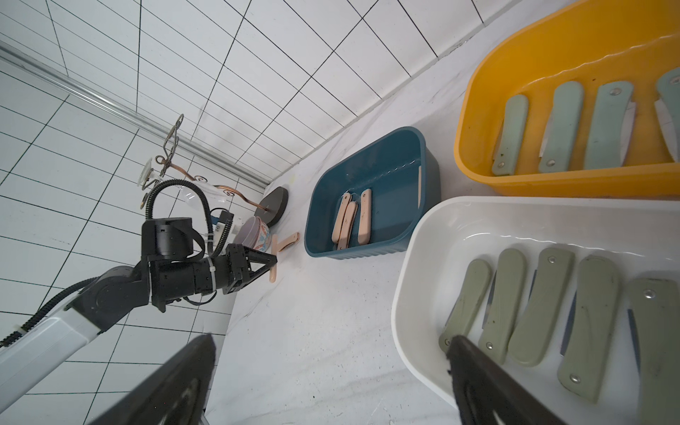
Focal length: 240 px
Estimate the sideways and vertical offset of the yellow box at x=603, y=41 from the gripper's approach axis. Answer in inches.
10.1 in to the right and 4.8 in up
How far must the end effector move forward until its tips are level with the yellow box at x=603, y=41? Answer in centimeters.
20.7 cm
